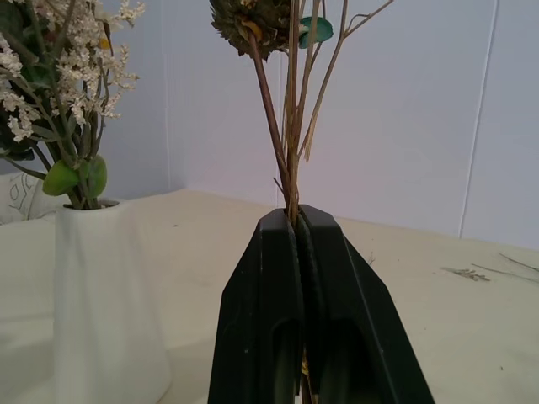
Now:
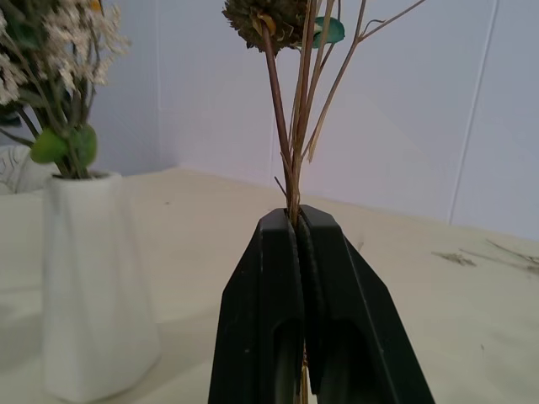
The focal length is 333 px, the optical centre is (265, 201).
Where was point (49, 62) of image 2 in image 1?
[61, 99]
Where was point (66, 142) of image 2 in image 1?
[77, 174]
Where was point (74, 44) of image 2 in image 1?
[84, 81]
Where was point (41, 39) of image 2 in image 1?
[54, 79]
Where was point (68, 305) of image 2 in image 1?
[79, 334]
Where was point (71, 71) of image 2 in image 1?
[81, 106]
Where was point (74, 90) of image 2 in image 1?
[84, 123]
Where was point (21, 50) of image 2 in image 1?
[35, 89]
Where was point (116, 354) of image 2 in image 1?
[126, 382]
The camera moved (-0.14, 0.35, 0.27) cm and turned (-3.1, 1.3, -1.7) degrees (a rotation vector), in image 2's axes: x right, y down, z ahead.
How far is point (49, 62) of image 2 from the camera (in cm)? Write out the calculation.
Match in image 1: (61, 99)
Lens distortion: small
With the camera's turn undone = (61, 99) rotated by (3.1, -1.3, 1.7) degrees = (50, 71)
Parallax in y = 71 - 62 = 9 px, too small to triangulate
Depth by eye: about 16.0 cm
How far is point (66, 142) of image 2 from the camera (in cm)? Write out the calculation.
Match in image 1: (77, 174)
Lens distortion: small
With the camera's turn undone = (77, 174) rotated by (3.1, -1.3, 1.7) degrees = (67, 149)
Parallax in y = 149 - 142 = 7 px, too small to triangulate
Depth by eye: about 18.3 cm
